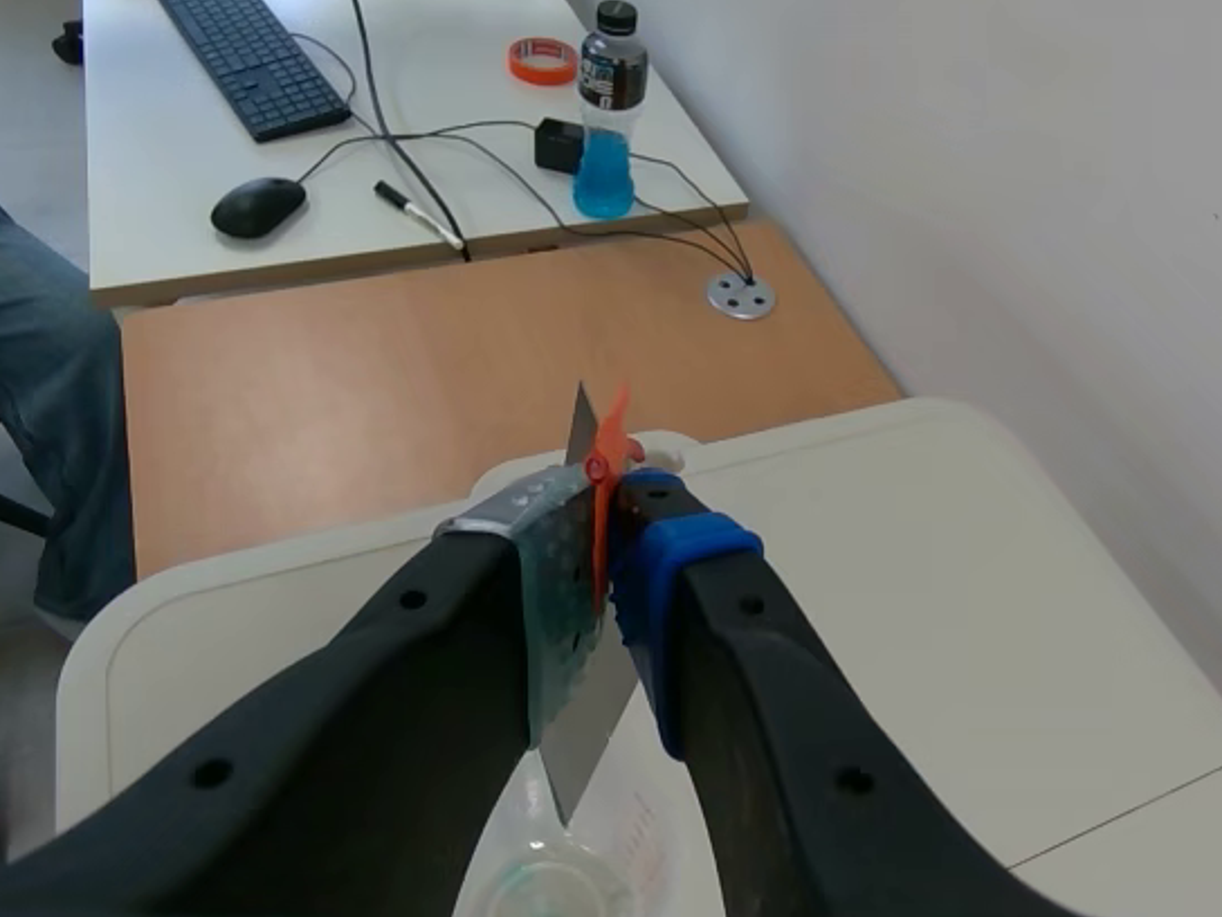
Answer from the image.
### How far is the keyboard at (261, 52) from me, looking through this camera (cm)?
Looks like 105.9 cm.

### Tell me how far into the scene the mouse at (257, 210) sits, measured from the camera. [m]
Somewhere near 0.879 m.

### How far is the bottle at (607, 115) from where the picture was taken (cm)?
Roughly 90.2 cm from the viewpoint.

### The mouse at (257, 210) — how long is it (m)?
Roughly 0.096 m.

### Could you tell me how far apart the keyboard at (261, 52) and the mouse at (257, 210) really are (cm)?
roughly 32.0 cm

